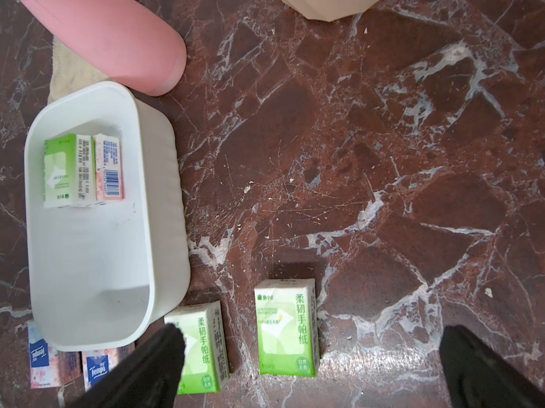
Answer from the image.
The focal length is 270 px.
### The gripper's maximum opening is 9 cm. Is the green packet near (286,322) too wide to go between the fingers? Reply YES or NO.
NO

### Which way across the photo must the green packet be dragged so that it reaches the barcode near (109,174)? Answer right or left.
left

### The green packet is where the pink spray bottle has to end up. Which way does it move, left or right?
right

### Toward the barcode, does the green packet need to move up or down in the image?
up

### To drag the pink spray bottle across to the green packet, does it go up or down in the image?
down

